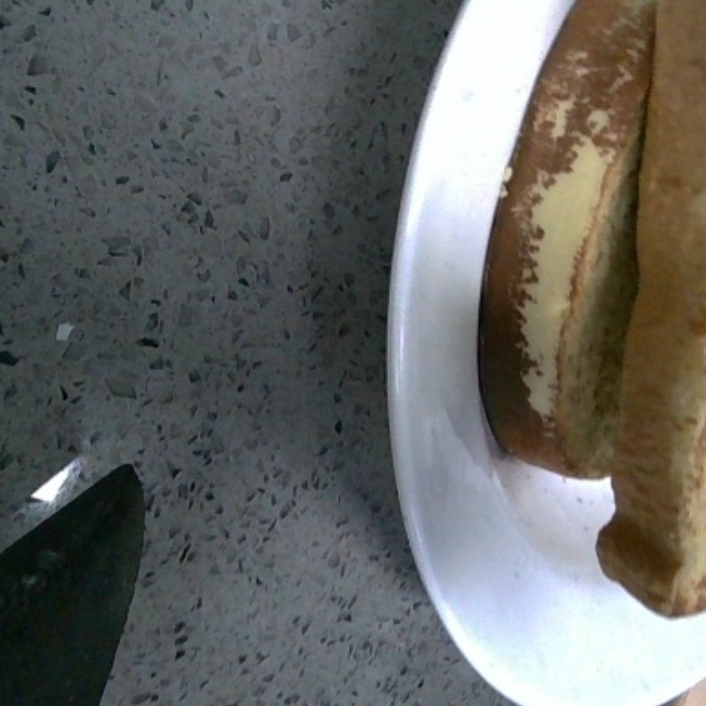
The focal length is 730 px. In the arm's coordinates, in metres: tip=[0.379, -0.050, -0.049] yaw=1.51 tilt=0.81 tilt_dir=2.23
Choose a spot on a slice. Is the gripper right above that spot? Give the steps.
Slice: pixel (561, 255)
Where the gripper would land: (389, 482)
Gap right in the picture ≈ 0.029 m
Gap up in the picture ≈ 0.037 m
Picture right, in the arm's axes = (cos(yaw), sin(yaw)) = (cos(1.51), sin(1.51)) = (0.061, 0.998)
Picture up, in the arm's axes = (-sin(yaw), cos(yaw)) = (-0.998, 0.061)
Move = gap right × picture right + gap up × picture up = 0.029 × (0.061, 0.998) + 0.037 × (-0.998, 0.061) = (-0.035, 0.031) m
New position = tip + move = (0.379, -0.050) + (-0.035, 0.031) = (0.344, -0.019) m
Distance to move = √((-0.035)² + 0.031²) = 0.047 m
Lined up (within 0.02 m)? 0.047 ≥ 0.02, so no
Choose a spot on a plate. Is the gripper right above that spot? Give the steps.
Plate: pixel (499, 528)
Where the gripper would land: (389, 482)
Gap right in the picture ≈ 0.034 m
Gap up in the picture ≈ -0.014 m
Picture right, in the arm's axes = (cos(yaw), sin(yaw)) = (cos(1.51), sin(1.51)) = (0.061, 0.998)
Picture up, in the arm's axes = (-sin(yaw), cos(yaw)) = (-0.998, 0.061)
Move = gap right × picture right + gap up × picture up = 0.034 × (0.061, 0.998) + (-0.014) × (-0.998, 0.061) = (0.016, 0.033) m
New position = tip + move = (0.379, -0.050) + (0.016, 0.033) = (0.395, -0.017) m
Distance to move = √(0.016² + 0.033²) = 0.037 m
Lined up (within 0.02 m)? 0.037 ≥ 0.02, so no
